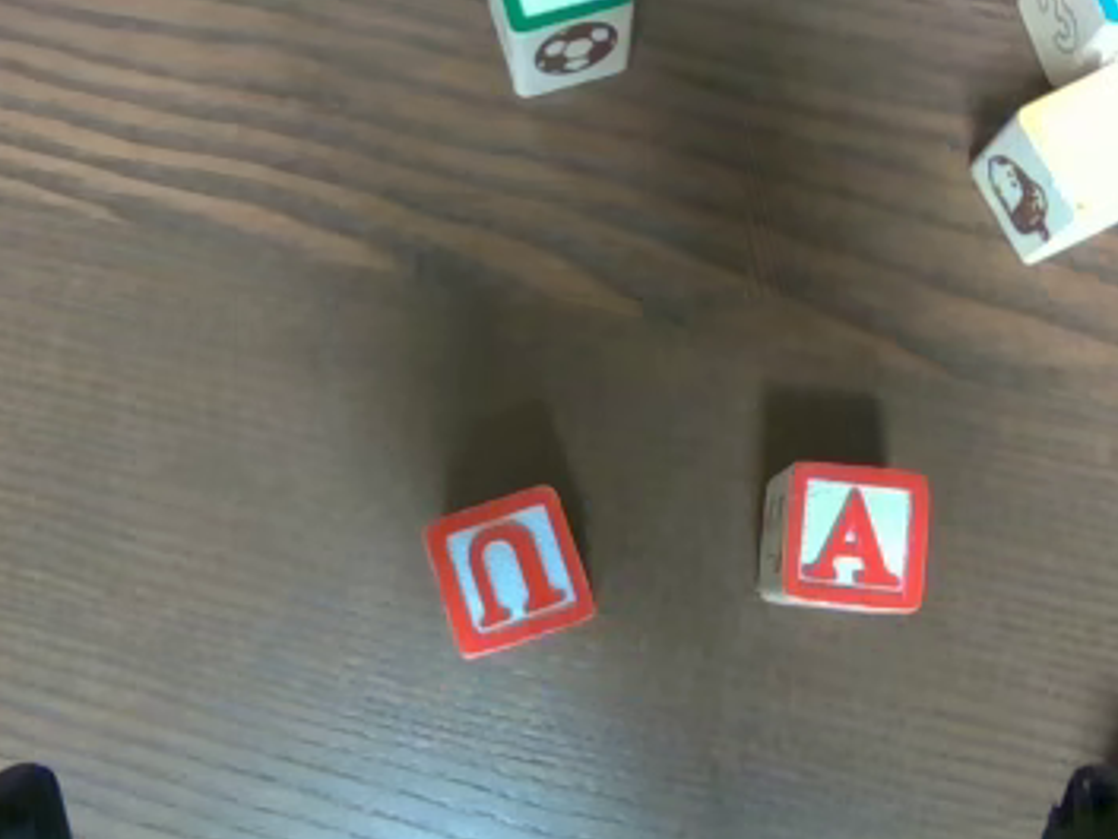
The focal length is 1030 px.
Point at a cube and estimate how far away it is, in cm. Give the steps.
Position in the image: (1087, 156)
Opposite edges: (1043, 100), (1114, 224)
Span in the image = √((1114 - 1043)² + (224 - 100)²) = 143 px
Real span ≈ 3.3 cm
Distance from the camera = focal length × real span / span in the image = 1030 × 3.3 / 143 = 23.8 cm
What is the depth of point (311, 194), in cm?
26.4
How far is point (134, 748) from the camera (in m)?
0.244
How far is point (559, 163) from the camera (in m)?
0.264
